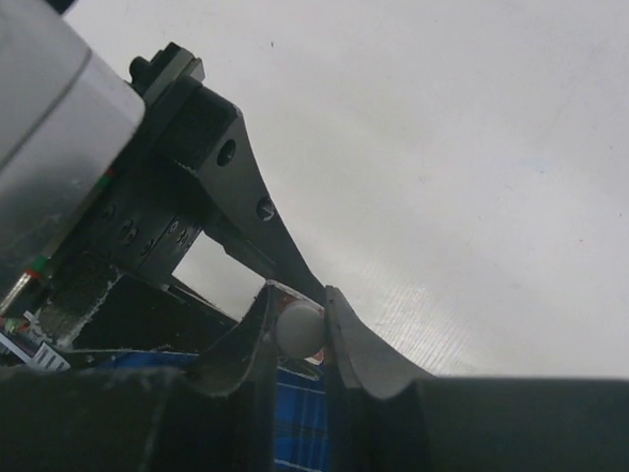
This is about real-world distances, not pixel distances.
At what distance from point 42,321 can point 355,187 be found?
36.7 cm

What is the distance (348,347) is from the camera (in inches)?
3.60

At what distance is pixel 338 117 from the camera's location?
45.1cm

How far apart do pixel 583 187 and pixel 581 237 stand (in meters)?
0.050

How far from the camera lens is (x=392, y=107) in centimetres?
44.8

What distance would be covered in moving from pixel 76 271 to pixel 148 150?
3.3 cm

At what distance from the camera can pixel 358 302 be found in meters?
0.417

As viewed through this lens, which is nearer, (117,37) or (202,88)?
(202,88)

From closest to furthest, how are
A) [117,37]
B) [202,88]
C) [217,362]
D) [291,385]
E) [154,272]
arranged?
[217,362]
[202,88]
[154,272]
[291,385]
[117,37]

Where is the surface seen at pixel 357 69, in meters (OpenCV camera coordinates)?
(0.047, -0.181, 0.459)

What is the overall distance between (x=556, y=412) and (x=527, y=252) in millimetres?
426

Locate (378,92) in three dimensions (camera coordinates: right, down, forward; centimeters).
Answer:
(6.8, -15.3, 45.2)

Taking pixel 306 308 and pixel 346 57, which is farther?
pixel 346 57

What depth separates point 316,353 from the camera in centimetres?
12.3

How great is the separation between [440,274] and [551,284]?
106mm

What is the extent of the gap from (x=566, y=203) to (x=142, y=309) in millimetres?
431

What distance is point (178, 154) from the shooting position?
10.3 centimetres

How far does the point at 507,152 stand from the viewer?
431mm

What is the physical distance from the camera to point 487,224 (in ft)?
1.378

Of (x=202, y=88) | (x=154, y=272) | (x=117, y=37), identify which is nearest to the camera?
(x=202, y=88)

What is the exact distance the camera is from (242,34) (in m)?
0.478

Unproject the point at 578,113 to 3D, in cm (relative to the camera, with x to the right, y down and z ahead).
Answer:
(26.9, -12.4, 43.2)

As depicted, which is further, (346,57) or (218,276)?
(346,57)
